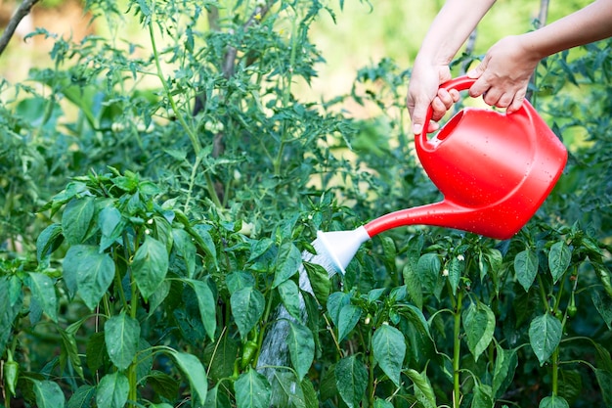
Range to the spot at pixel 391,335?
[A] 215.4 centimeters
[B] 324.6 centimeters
A
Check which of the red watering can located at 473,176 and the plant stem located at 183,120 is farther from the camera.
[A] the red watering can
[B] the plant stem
B
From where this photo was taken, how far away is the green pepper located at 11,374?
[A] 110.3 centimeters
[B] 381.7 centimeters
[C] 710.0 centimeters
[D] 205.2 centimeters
D
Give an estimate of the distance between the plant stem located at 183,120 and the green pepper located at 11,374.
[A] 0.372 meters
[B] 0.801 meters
B
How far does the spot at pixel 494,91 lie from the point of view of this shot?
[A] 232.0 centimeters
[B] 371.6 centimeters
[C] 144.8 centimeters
A
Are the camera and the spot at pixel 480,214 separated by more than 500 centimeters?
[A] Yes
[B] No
B
